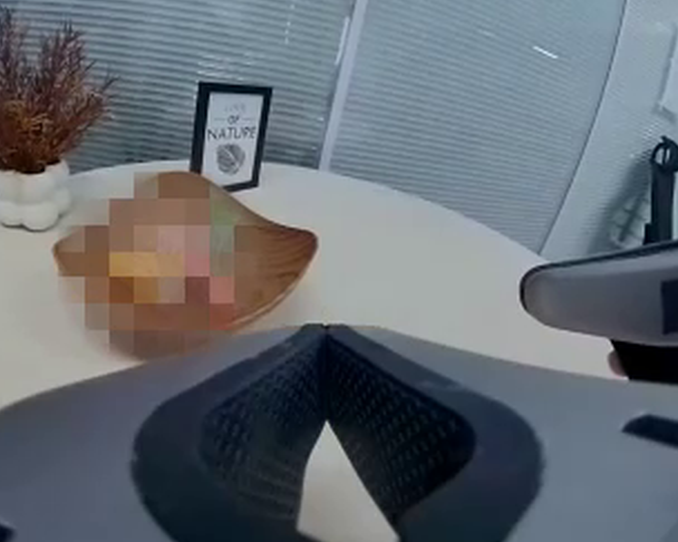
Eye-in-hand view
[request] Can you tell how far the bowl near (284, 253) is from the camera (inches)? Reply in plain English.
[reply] The distance between the lens and the bowl near (284, 253) is 14.8 inches.
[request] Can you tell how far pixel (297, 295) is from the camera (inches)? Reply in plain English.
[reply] The distance between the lens and pixel (297, 295) is 16.1 inches.
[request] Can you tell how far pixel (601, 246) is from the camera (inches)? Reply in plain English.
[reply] The distance between the lens and pixel (601, 246) is 62.8 inches.
